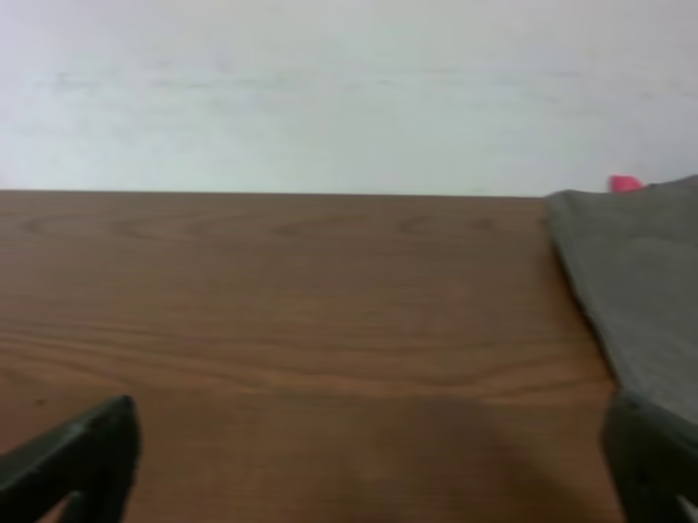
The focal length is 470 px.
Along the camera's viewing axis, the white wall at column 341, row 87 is 544 mm out.
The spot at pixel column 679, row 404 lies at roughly 299 mm from the camera.
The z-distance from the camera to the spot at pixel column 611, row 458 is 90 mm.
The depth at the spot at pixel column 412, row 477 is 269 mm.
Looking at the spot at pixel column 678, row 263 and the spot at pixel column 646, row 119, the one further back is the spot at pixel column 646, row 119.
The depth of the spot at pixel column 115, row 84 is 572 mm.
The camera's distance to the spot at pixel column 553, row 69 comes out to 507 mm.
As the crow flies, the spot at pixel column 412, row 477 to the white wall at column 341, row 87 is 428 mm.
